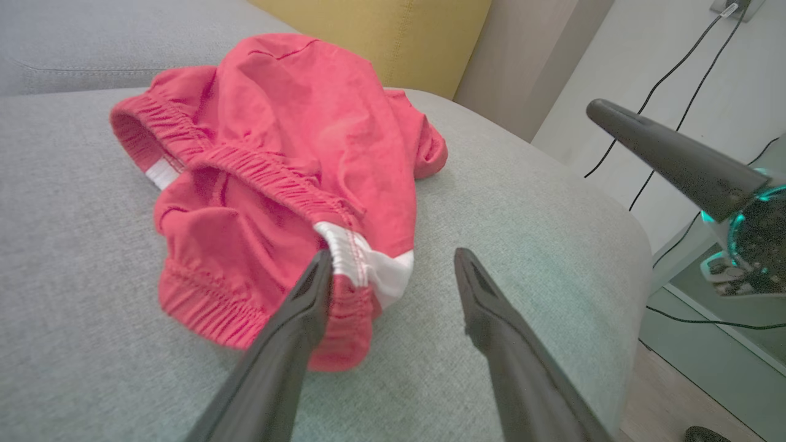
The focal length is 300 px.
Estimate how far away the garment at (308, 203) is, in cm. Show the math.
Physical span: about 16.6 cm
Opposite edges: (122, 145), (412, 236)
Span in pixels = sqrt((412 - 122)^2 + (236 - 145)^2) = 304 px
Depth = focal length * physical span / span in pixels = 300 * 16.6 / 304 = 16.4 cm
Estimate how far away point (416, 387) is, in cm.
14.5
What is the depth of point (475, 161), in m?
0.371
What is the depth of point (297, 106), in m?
0.192
